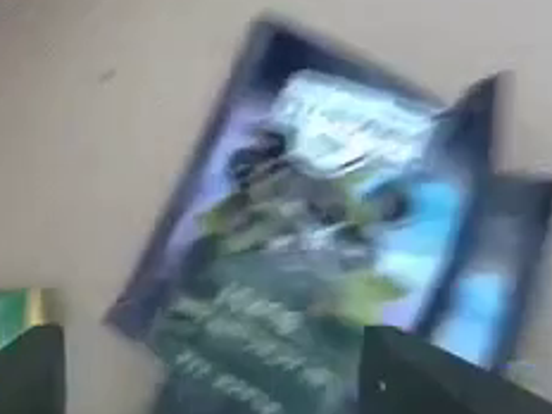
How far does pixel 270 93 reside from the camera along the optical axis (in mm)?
161

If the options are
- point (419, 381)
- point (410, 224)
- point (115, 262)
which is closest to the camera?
point (419, 381)

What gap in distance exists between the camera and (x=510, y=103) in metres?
0.166

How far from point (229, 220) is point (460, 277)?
0.045 meters

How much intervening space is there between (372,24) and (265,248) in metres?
0.055

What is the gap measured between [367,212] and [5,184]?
0.087m

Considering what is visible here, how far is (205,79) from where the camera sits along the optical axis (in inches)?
6.89

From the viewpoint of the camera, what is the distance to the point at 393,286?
147 mm

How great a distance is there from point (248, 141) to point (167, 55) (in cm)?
3.4

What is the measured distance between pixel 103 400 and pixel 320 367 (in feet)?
0.169

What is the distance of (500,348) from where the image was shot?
0.150 meters

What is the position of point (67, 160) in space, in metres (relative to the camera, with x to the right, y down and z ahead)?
(-0.049, -0.011, 0.177)

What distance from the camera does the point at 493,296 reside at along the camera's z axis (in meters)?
0.151

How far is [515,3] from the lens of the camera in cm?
16.8

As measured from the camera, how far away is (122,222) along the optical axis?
17.3cm

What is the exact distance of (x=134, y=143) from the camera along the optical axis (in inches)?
6.91

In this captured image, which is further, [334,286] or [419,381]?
[334,286]

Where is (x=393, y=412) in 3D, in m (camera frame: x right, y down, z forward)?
(0.014, 0.026, 0.098)

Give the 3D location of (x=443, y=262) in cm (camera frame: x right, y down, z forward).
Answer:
(3.0, 1.0, 14.6)

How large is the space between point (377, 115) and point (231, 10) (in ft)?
0.150

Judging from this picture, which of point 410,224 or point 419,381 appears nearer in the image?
point 419,381

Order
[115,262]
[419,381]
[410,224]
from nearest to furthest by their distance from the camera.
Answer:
1. [419,381]
2. [410,224]
3. [115,262]
